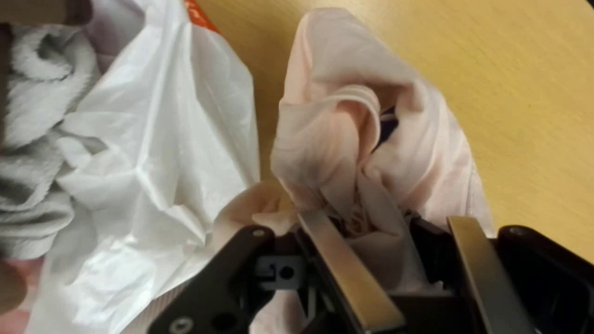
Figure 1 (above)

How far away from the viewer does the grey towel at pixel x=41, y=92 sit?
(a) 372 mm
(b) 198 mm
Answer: b
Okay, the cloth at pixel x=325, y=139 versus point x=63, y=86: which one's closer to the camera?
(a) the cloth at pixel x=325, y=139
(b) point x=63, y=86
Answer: a
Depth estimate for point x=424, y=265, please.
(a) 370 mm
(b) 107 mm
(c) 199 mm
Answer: b
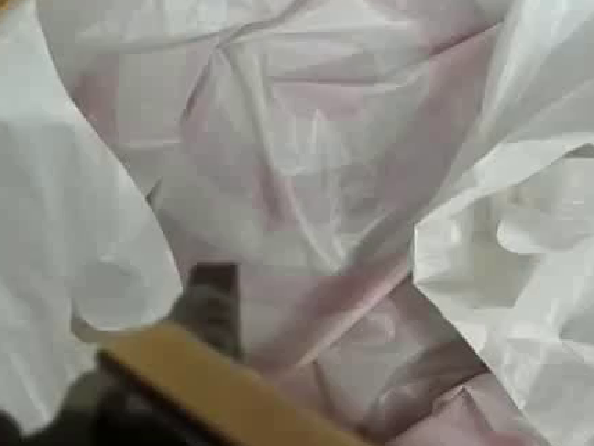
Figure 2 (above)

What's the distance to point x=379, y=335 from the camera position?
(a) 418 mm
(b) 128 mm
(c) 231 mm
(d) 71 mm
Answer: a
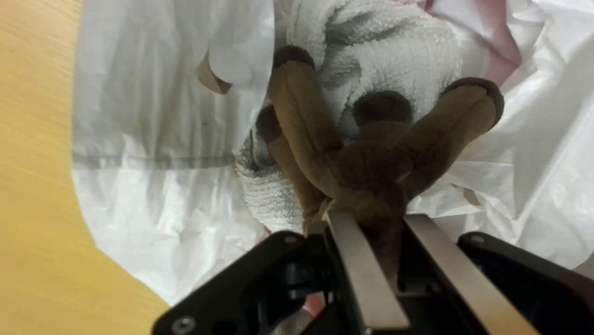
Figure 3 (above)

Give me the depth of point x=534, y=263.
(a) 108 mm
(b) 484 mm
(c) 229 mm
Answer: a
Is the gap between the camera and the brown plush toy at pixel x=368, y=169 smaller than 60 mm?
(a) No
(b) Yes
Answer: a
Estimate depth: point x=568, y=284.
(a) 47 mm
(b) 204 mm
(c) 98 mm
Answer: c
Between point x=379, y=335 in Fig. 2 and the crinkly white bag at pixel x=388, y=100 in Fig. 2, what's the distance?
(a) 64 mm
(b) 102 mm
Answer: b
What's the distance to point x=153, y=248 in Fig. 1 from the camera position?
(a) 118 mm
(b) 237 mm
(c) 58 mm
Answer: b
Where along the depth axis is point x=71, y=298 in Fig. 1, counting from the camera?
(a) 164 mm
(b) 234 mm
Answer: b
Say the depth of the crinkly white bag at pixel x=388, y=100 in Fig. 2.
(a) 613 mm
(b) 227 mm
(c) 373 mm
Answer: c
